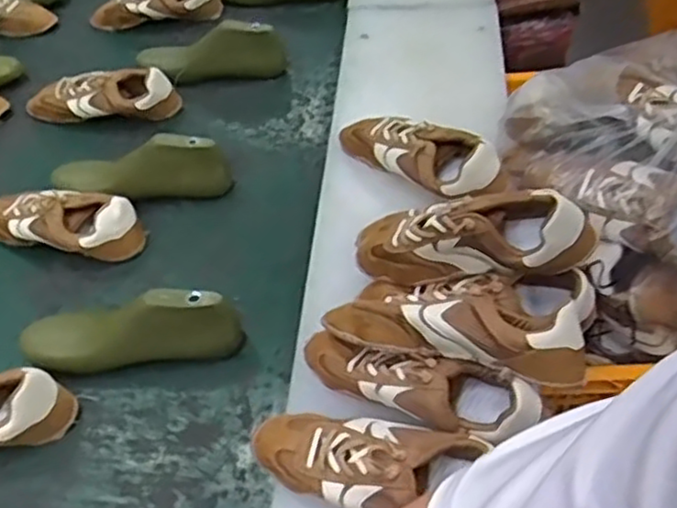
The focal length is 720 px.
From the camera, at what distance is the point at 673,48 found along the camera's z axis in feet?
3.250

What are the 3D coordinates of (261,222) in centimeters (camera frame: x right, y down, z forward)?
(-9.7, -4.0, 91.4)

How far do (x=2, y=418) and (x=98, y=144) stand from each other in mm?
481

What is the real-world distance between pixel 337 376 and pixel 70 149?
0.611m

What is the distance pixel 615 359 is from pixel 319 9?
77.2 cm

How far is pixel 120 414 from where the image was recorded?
764 millimetres

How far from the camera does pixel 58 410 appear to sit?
73.6cm

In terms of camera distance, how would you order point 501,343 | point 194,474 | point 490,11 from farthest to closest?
point 490,11 → point 194,474 → point 501,343

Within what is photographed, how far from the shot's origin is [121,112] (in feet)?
3.530

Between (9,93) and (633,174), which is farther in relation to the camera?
(9,93)

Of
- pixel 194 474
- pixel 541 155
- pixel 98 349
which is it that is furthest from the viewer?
pixel 541 155

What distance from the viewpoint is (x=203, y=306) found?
0.750 meters

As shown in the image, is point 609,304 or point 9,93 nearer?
point 609,304

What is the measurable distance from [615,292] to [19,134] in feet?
2.887

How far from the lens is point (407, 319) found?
2.091ft

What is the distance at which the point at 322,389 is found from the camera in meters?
0.711

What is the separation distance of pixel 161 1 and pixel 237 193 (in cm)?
49.8

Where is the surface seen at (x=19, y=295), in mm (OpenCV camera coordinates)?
(-386, 51, 872)

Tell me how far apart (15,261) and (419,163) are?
20.48 inches

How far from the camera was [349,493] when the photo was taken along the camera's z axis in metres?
0.588

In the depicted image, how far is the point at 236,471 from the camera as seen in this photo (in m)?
0.703

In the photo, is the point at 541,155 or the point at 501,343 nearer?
the point at 501,343

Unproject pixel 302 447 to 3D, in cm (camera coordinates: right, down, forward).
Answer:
(-3.1, 16.7, 62.3)
